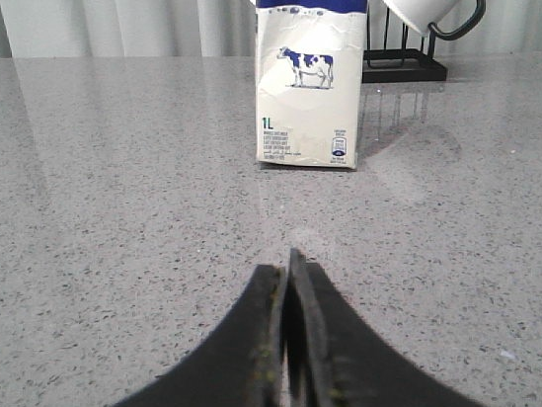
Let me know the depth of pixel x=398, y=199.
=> 31.8 cm or so.
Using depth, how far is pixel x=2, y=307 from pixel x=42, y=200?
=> About 11.3 cm.
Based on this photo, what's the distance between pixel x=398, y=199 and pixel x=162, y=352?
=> Around 18.2 cm.
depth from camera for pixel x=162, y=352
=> Maybe 20.6 cm.
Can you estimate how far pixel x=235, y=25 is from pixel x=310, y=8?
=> The distance is about 46.2 cm.
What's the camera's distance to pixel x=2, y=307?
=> Estimated at 23.6 cm.
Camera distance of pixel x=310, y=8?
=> I'd say 30.8 cm.
